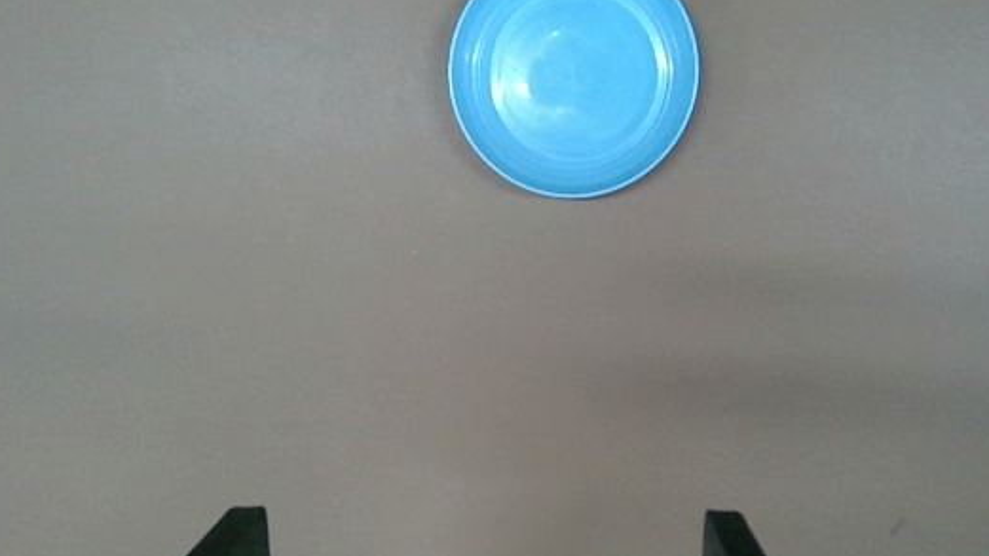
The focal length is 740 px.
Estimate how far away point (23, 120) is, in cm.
62.5
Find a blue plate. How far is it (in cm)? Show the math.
Pixel: (574, 69)
Edges: (459, 127), (685, 14)
Size in pixels = √((685 - 459)² + (127 - 14)²) = 253 px
True size ≈ 20.0 cm
Distance from the camera = focal length × true size / size in pixels = 740 × 20.0 / 253 = 58.5 cm
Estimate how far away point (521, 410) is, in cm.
65.3
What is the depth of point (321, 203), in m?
0.631
